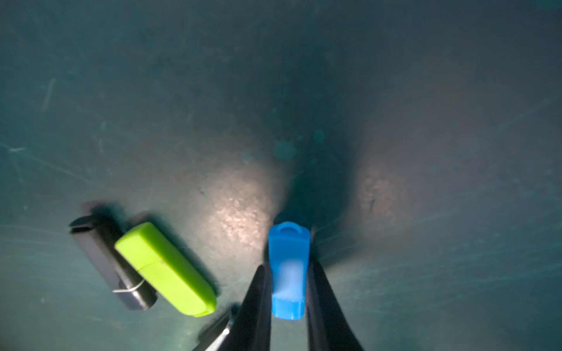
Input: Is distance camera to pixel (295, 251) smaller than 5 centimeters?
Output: Nope
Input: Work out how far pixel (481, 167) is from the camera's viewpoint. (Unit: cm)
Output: 6.9 centimeters
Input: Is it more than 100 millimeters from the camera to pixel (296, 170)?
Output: Nope
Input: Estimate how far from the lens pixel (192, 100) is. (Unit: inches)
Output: 2.8 inches
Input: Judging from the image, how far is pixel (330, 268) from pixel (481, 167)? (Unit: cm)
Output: 7.0 centimeters
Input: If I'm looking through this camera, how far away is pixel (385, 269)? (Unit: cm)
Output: 9.2 centimeters
